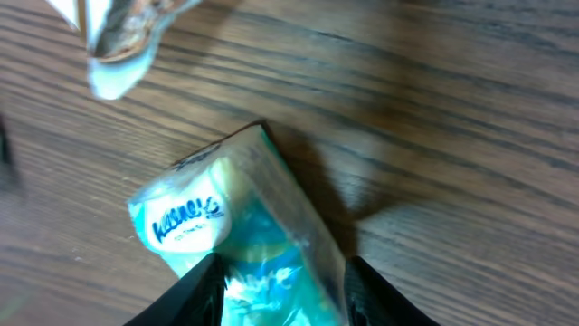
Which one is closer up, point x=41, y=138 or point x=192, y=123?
point x=192, y=123
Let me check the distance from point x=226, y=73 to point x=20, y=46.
8.8 cm
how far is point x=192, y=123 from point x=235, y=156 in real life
3.0 cm
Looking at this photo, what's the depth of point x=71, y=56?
10.9 cm
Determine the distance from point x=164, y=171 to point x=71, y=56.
5.4 cm
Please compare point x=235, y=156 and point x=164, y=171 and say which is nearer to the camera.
point x=235, y=156
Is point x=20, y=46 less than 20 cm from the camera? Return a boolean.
true
